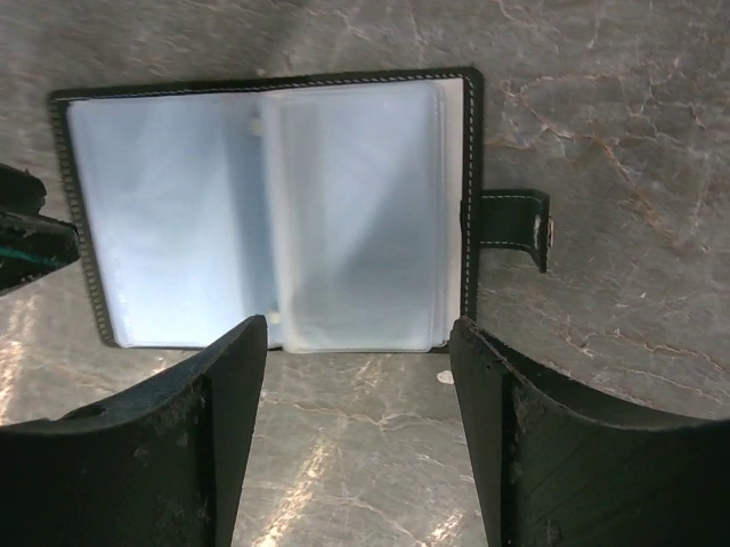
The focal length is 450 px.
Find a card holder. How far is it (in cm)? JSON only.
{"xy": [315, 204], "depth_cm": 16.0}
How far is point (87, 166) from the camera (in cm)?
16.8
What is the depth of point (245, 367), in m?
0.123
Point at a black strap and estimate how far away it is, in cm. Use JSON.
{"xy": [516, 221], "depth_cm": 16.1}
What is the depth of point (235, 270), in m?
0.172
